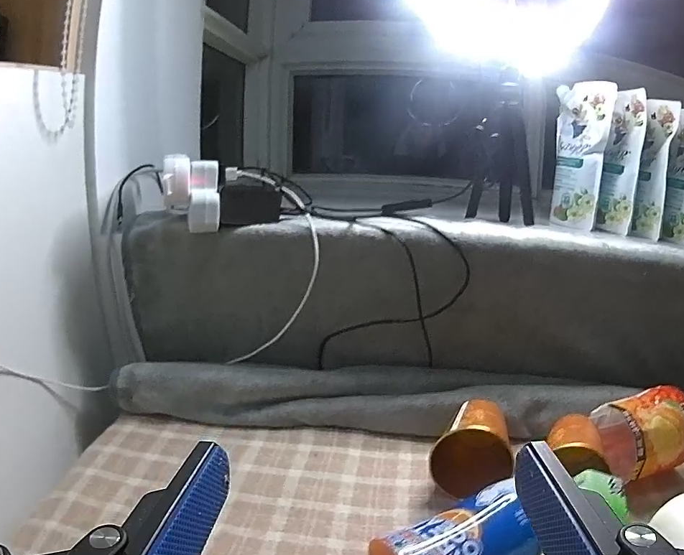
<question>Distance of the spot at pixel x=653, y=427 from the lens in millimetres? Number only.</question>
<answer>294</answer>
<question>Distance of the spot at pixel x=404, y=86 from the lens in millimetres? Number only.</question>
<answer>1125</answer>
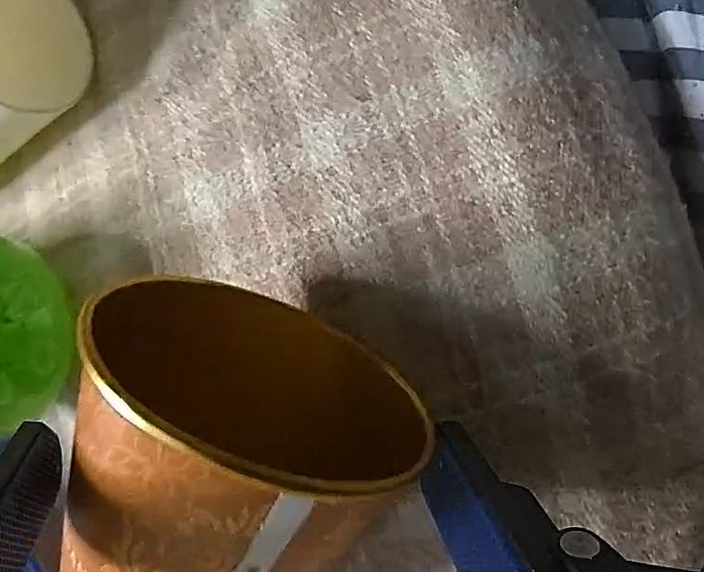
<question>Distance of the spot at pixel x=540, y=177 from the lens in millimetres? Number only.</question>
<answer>128</answer>
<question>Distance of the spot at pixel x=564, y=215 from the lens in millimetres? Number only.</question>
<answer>126</answer>
